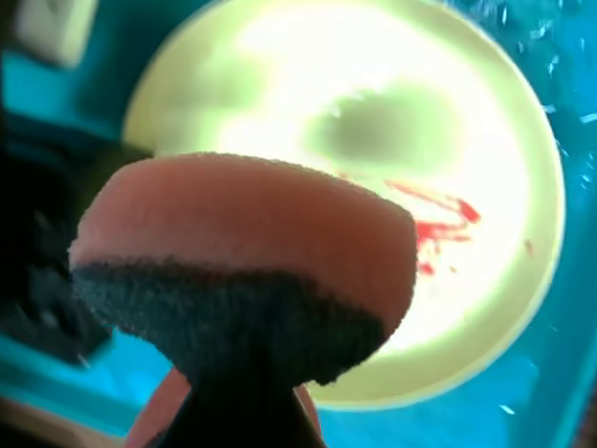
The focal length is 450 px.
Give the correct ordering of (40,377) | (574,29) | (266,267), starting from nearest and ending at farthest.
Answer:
(266,267), (574,29), (40,377)

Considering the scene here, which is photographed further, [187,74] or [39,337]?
[187,74]

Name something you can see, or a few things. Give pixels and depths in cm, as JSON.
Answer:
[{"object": "plate", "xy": [356, 99], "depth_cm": 18.8}, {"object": "orange sponge", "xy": [244, 256], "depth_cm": 6.4}]

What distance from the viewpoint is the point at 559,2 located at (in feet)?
0.543

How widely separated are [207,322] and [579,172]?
167 millimetres

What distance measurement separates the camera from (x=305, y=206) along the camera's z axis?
7.0 centimetres

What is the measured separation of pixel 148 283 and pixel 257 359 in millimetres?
20

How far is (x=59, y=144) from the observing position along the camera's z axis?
0.420 ft

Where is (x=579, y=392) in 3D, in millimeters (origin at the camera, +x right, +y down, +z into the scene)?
(115, 69, 199)

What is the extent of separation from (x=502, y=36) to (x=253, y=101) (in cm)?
9.9

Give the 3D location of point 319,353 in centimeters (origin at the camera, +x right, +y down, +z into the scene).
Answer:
(0.3, 1.9, 6.7)

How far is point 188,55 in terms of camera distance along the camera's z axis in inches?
7.78

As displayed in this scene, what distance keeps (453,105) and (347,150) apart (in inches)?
1.73

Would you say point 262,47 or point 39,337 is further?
point 262,47

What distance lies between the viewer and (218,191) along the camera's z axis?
7.0 cm

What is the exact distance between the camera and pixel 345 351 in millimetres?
68

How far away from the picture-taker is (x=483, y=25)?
172 millimetres

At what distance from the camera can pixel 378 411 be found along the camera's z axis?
0.761ft
